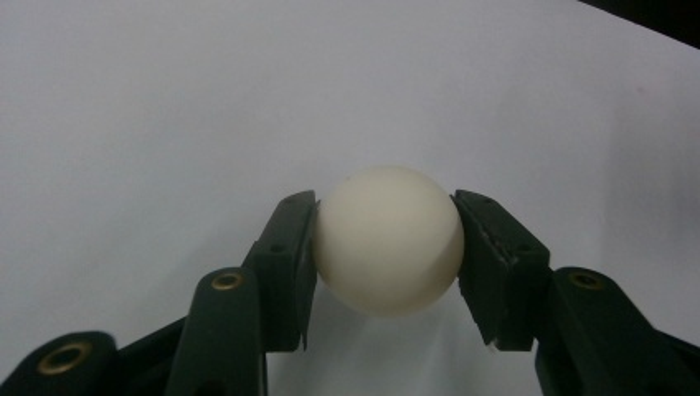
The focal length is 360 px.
please estimate depth for the small white ball at (388,240)
(in centimetres) Answer: 7.9
How far is the spot at (327,317) located from the small white ball at (388,240)? (in centimetres) Answer: 5.4
Which sits in front relative to the camera, the spot at (327,317) or the spot at (377,32)? Answer: spot at (327,317)
Compute the depth of the spot at (231,38) in camera coordinates. (in centimetres) Answer: 19.1
